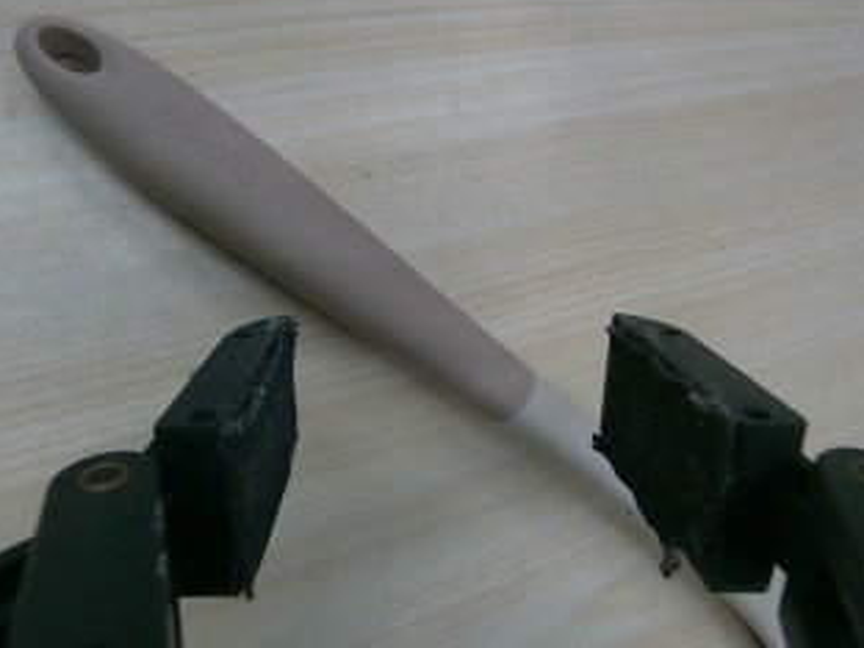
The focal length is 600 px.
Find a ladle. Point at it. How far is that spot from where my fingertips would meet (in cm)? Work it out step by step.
Where the fingertips would meet: pixel (455, 356), depth ≈ 11.4 cm
Ladle: pixel (275, 214), depth ≈ 12.5 cm
Forward = object depth − fingertip depth = 12.5 − 11.4 = 1.1 cm
Right of the fingertips ≈ -3.6 cm
Down from the fingertips ≈ -2.9 cm
Distance = √(forward² + right² + down²) = √(1.1² + (-3.6)² + (-2.9)²) = 4.8 cm
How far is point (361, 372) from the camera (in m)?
0.143
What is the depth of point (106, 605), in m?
0.050
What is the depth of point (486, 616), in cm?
14.7
